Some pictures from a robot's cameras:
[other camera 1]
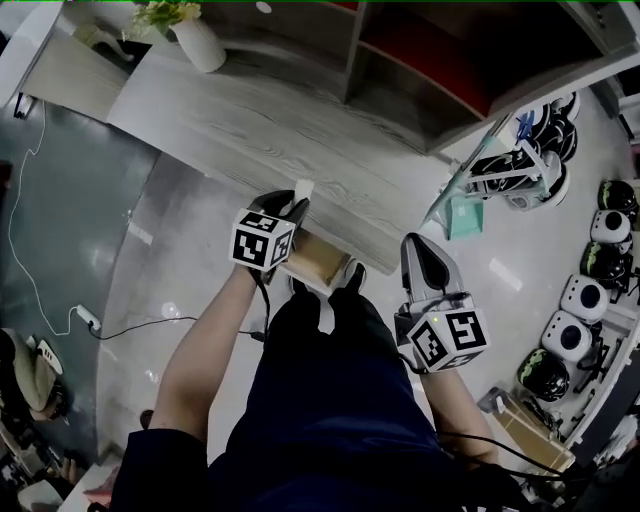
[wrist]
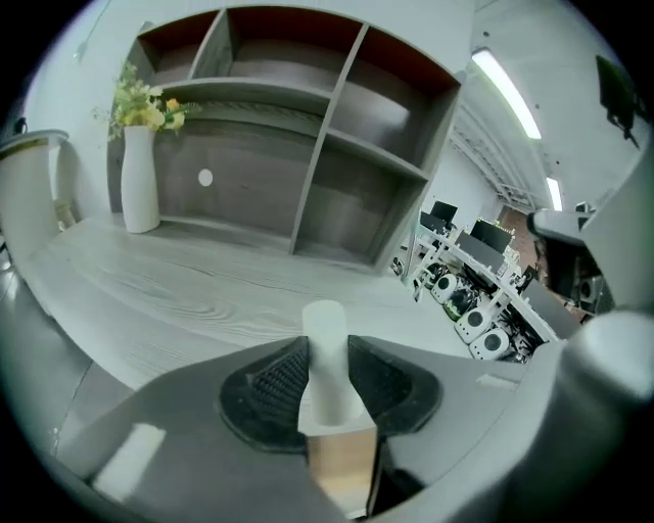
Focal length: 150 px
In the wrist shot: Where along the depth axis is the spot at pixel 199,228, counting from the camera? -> 327 mm.
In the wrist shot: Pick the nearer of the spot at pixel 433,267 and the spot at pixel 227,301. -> The spot at pixel 227,301.
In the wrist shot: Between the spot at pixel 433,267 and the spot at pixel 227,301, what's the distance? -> 2754 mm.
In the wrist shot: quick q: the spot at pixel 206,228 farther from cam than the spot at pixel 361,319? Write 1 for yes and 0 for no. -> 1
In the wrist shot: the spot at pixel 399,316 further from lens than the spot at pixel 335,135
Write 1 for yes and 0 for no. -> 1
